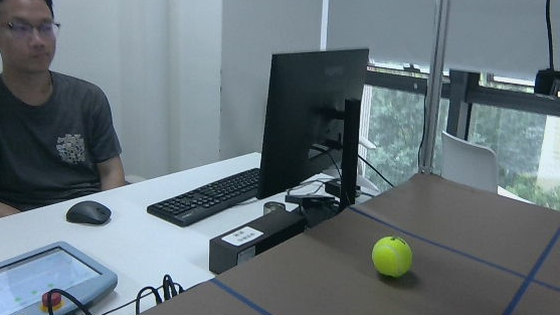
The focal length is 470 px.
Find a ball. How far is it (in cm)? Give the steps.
Position in the image: (391, 251)
Edges: (372, 257), (411, 257)
Apparent span = 411 − 372 = 39 px
Actual span ≈ 6.6 cm
Distance = focal length × actual span ÷ apparent span = 470 × 6.6 ÷ 39 = 79.5 cm
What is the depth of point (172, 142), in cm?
254.5
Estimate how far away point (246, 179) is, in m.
1.429
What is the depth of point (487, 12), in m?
2.250
